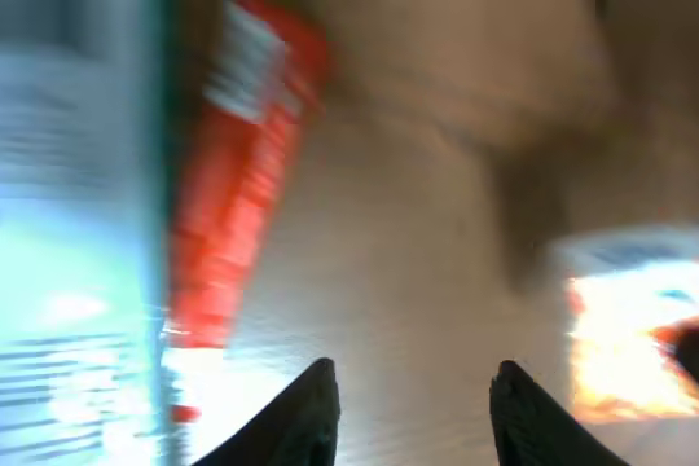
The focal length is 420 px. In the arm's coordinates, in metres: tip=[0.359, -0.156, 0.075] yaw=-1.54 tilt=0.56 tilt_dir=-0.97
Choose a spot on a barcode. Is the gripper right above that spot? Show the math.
Barcode: pixel (44, 23)
Where the gripper would land: (310, 285)
Error right in the image ≈ -0.070 m
Error up in the image ≈ 0.084 m
Image right, in the arm's axes = (cos(yaw), sin(yaw)) = (cos(-1.54), sin(-1.54)) = (0.031, -1.000)
Image up, in the arm's axes = (-sin(yaw), cos(yaw)) = (1.000, 0.031)
Move = error right × image right + error up × image up = -0.070 × (0.031, -1.000) + 0.084 × (1.000, 0.031) = (0.082, 0.073) m
Goal = tip + move = (0.359, -0.156) + (0.082, 0.073) = (0.441, -0.083) m
Length of the move = √(0.082² + 0.073²) = 0.110 m
Lined up (within 0.02 m)? 0.110 ≥ 0.02, so no
